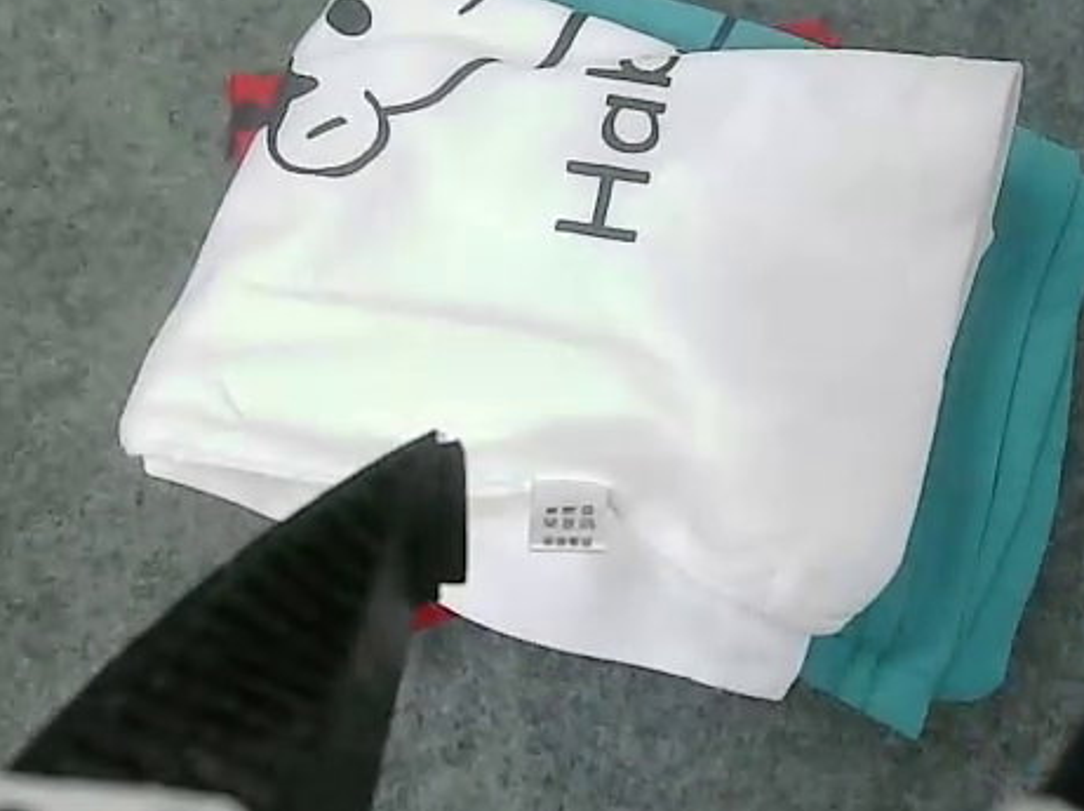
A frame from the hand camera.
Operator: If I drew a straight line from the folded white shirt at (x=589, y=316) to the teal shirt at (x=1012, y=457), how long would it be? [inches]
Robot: around 3.9 inches
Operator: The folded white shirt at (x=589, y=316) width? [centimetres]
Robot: around 15.7 centimetres
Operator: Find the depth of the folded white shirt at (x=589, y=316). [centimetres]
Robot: around 21.5 centimetres
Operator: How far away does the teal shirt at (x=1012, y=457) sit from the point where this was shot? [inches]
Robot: around 9.2 inches
